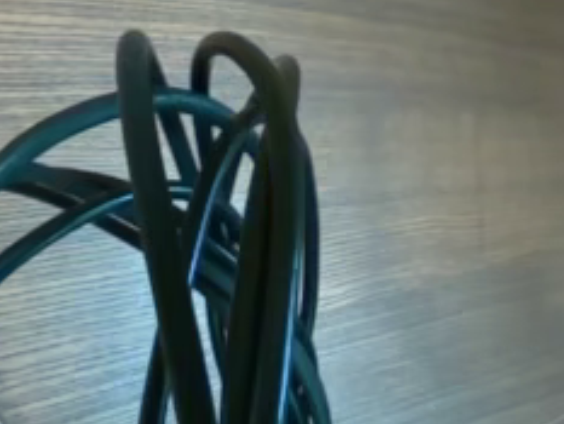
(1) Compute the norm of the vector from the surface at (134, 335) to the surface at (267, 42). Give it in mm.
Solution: ~155 mm
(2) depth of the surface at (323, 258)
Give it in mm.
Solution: I'd say 398 mm.
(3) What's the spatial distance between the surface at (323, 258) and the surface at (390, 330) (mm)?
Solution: Estimated: 66 mm.
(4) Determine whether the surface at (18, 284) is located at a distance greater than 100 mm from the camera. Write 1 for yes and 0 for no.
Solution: 1
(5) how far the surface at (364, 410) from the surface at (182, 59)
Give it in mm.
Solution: I get 204 mm.
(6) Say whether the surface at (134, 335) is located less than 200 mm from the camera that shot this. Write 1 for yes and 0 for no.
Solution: 0
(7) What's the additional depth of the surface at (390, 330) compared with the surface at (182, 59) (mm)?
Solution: 90 mm behind.
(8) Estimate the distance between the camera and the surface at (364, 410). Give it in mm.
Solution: Depth: 414 mm.
